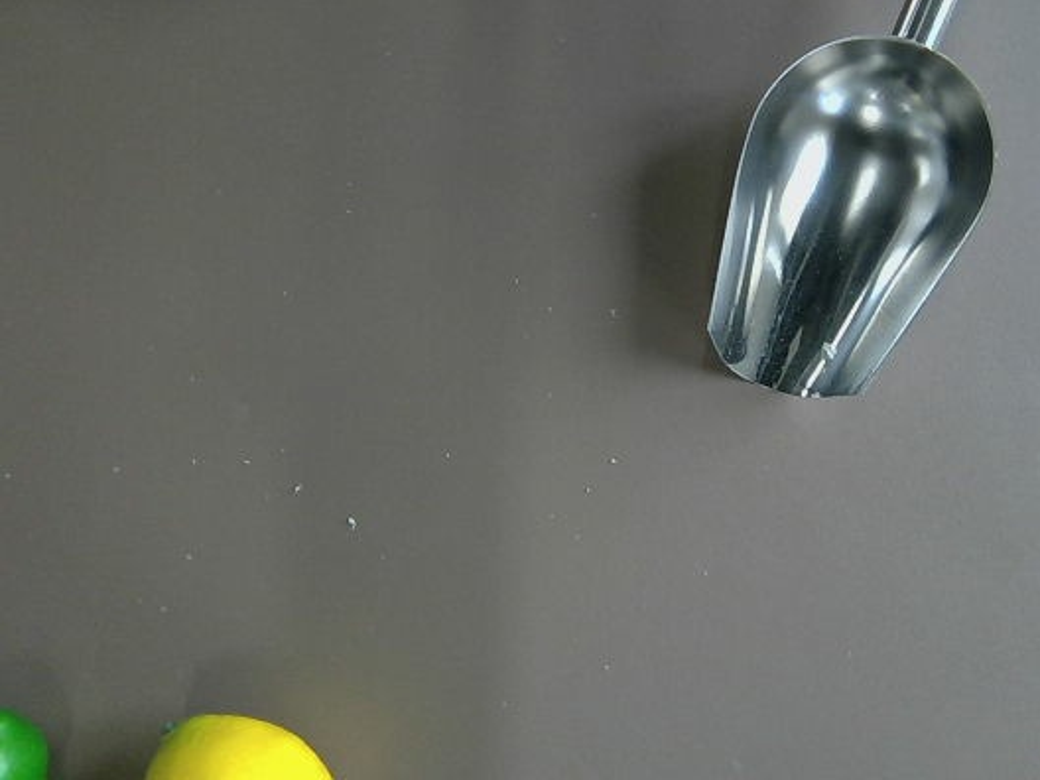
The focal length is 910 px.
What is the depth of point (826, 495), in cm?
38.8
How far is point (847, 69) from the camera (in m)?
0.358
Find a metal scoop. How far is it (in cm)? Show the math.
Position in the image: (869, 148)
Opposite edges: (774, 84), (989, 134)
Size in the image = sqrt((989 - 774)**2 + (134 - 84)**2) = 221 px
Physical size ~ 8.4 cm
Distance from the camera = focal length * physical size / size in the image = 910 * 8.4 / 221 = 34.6 cm
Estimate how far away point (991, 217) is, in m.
0.393
